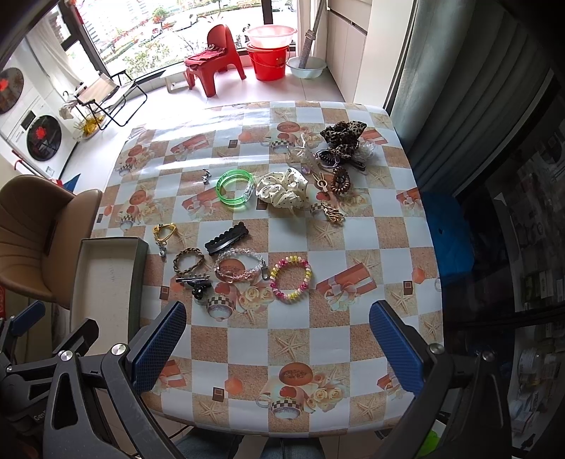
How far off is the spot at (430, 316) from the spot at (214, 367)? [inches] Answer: 15.6 in
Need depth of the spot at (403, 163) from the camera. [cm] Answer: 42.8 cm
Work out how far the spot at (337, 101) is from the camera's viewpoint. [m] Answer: 1.325 m
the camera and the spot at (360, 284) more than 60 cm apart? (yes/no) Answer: no
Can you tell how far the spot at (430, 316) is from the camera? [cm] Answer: 31.0 cm
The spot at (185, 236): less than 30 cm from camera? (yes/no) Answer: no
